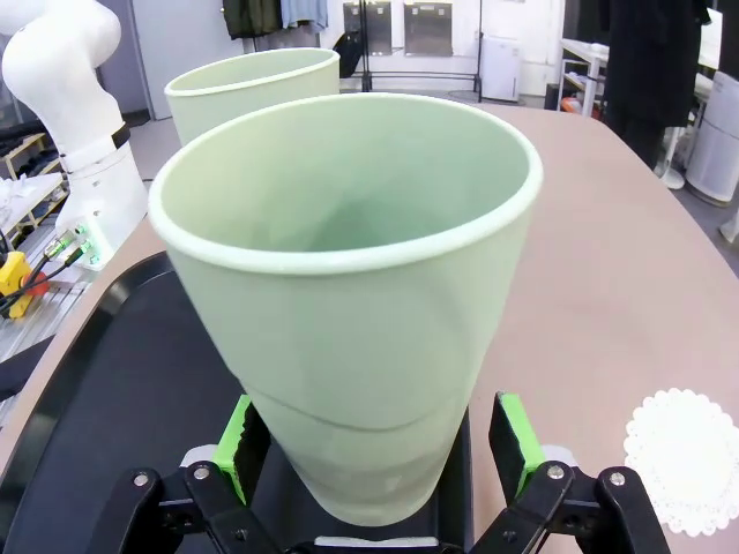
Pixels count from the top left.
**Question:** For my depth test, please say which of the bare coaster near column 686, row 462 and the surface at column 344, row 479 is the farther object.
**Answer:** The bare coaster near column 686, row 462.

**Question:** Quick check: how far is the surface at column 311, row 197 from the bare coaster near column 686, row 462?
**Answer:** 23.7 centimetres.

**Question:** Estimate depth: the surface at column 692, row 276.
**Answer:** 28.8 centimetres.

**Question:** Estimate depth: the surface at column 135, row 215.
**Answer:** 55.3 centimetres.

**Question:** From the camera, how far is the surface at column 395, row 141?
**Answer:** 12.1 centimetres.

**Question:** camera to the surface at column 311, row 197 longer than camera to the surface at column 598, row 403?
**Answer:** No.

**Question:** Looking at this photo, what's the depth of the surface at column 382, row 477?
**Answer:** 11.8 centimetres.

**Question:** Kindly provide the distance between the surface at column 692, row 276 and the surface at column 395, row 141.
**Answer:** 31.8 centimetres.

